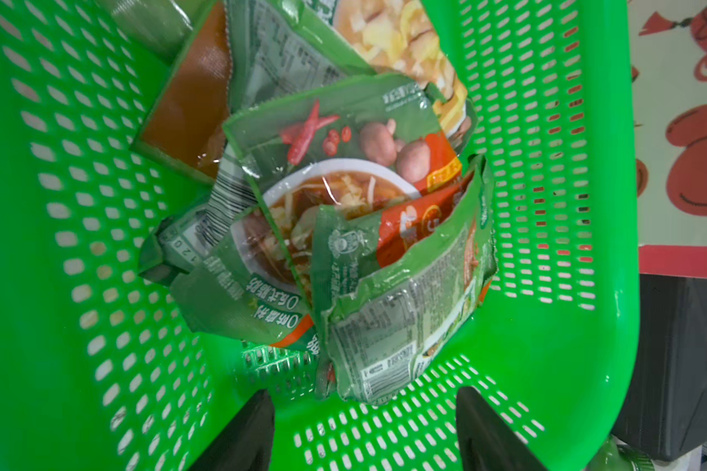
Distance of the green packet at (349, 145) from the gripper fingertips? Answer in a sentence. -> The gap between the jaw tips and the green packet at (349, 145) is about 9.0 cm.
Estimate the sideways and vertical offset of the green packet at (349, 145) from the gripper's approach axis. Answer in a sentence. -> To line the gripper up with the green packet at (349, 145) in its own frame, it should move 0.6 cm left and 7.0 cm up.
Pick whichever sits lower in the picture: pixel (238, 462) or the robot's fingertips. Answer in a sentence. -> In the picture, pixel (238, 462) appears lower than the robot's fingertips.
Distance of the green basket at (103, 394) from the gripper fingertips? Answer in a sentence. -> The gap between the jaw tips and the green basket is about 7.7 cm.
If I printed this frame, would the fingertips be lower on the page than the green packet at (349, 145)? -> Yes.
